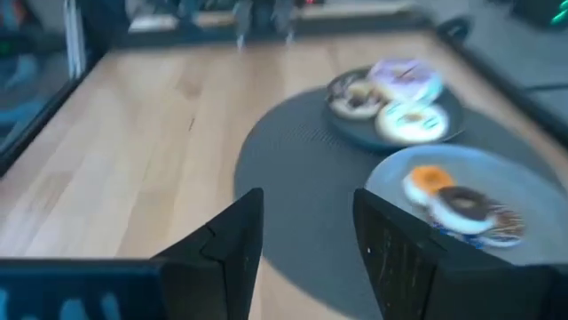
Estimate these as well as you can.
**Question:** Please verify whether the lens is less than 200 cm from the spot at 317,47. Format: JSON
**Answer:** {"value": true}

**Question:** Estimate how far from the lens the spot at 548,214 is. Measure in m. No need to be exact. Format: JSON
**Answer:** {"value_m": 0.27}

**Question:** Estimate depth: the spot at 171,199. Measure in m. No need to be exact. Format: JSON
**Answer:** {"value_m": 0.33}

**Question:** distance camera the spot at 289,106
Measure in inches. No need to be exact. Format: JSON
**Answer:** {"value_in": 18}

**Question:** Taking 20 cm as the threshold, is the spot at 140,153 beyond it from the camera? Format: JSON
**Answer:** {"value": true}

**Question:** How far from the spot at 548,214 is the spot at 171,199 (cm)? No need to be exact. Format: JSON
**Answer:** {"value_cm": 39}

